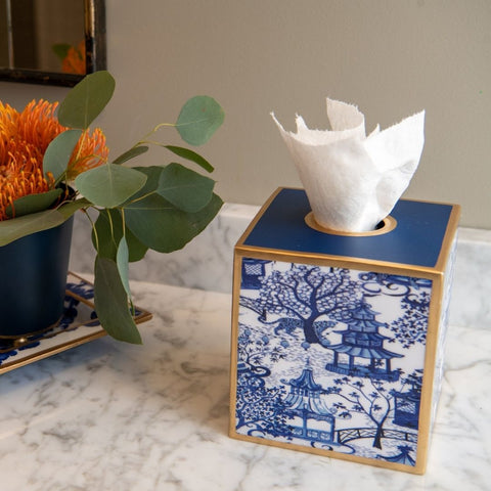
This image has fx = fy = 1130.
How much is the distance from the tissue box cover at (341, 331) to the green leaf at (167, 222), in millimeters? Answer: 160 mm
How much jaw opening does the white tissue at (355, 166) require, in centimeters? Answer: 8.9 cm
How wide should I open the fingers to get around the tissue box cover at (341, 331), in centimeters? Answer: 14.2 cm
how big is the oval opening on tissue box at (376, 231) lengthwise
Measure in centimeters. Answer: 6.3 cm
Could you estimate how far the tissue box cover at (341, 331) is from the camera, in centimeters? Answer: 74.5 cm
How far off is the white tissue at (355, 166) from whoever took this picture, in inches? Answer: 29.6 in
